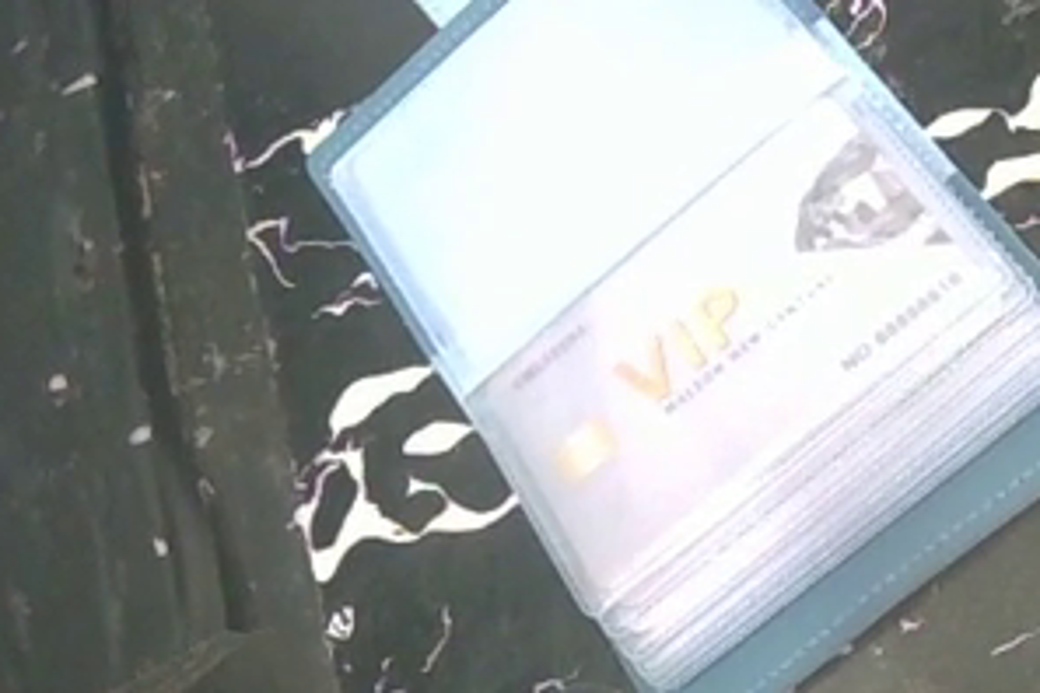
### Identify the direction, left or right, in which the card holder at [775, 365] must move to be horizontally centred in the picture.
left

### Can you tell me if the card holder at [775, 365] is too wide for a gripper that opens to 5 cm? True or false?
true

